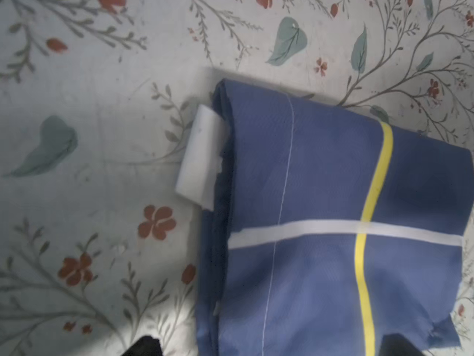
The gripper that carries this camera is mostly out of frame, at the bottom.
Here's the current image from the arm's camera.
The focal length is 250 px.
the white strip @ [252, 237] separation from fingertips = 4.5 centimetres.
